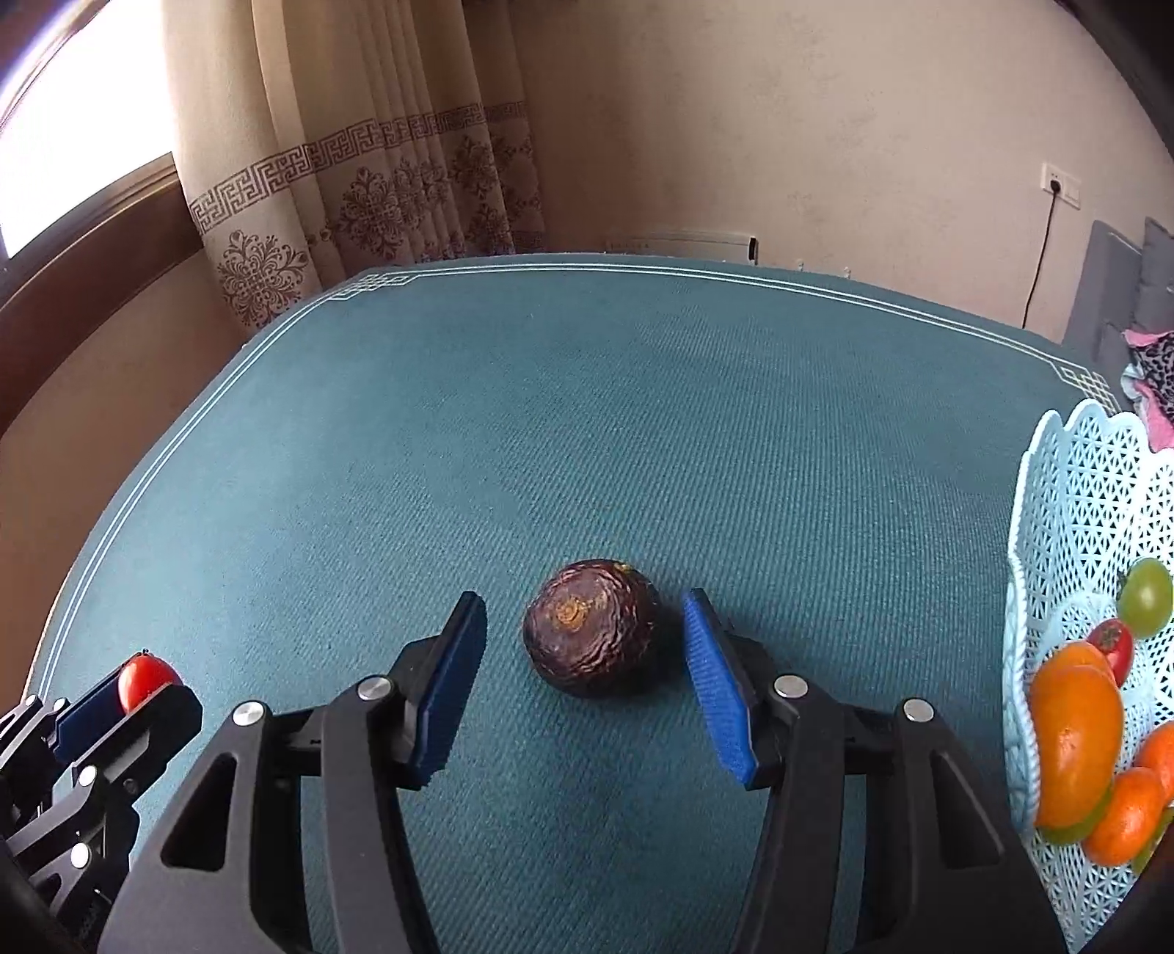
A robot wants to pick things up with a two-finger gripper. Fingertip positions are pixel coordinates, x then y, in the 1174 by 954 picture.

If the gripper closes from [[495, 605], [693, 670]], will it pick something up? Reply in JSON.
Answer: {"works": true}

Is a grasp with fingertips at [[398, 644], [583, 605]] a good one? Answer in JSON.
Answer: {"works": false, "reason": "finger_hits_object"}

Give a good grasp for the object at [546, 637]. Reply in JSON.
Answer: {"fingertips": [[493, 662], [692, 608]]}

